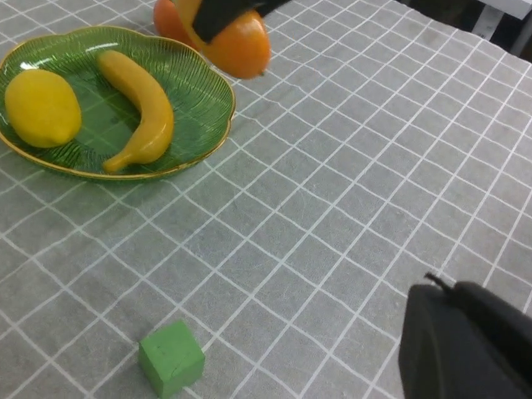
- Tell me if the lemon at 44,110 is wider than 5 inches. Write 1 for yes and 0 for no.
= 0
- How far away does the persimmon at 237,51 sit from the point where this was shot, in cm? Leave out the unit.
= 48.5
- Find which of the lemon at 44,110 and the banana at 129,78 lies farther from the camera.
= banana
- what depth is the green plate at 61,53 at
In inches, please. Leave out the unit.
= 24.1
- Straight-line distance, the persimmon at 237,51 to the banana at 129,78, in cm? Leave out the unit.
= 15.1
